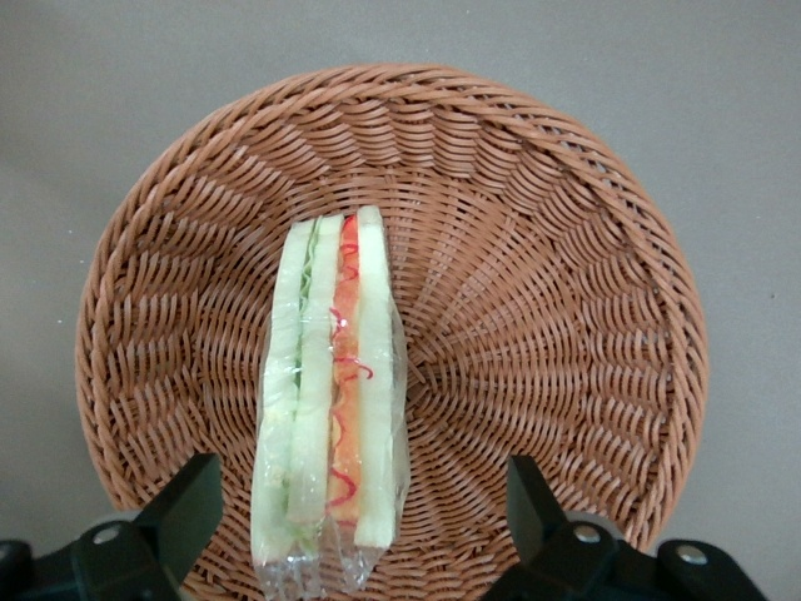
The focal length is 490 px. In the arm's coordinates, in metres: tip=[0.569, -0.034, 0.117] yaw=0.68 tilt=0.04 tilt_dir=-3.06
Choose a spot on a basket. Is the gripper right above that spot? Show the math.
Basket: at (546, 297)
Where the gripper would land: (369, 457)
Gap right in the image ≈ 0.085 m
Gap up in the image ≈ 0.042 m
Image right, in the arm's axes = (cos(yaw), sin(yaw)) = (cos(0.68), sin(0.68)) = (0.778, 0.629)
Image up, in the arm's axes = (-sin(yaw), cos(yaw)) = (-0.629, 0.778)
Move = gap right × image right + gap up × image up = 0.085 × (0.778, 0.629) + 0.042 × (-0.629, 0.778) = (0.040, 0.086) m
New position = tip + move = (0.569, -0.034) + (0.040, 0.086) = (0.609, 0.052) m
Distance to move = √(0.040² + 0.086²) = 0.095 m
Lined up (within 0.02 m)? 0.095 ≥ 0.02, so no
